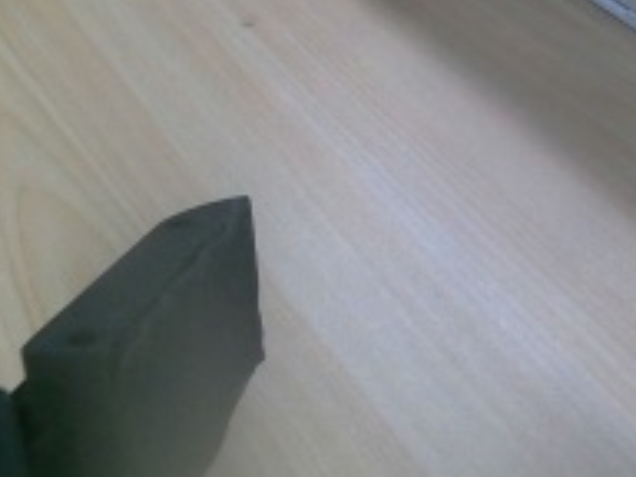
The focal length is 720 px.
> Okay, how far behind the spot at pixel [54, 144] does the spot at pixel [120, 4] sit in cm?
3.4 centimeters
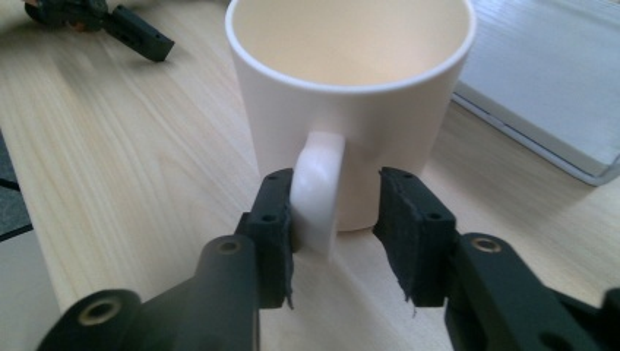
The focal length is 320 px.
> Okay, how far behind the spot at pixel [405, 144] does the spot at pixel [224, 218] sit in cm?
6.4 centimeters
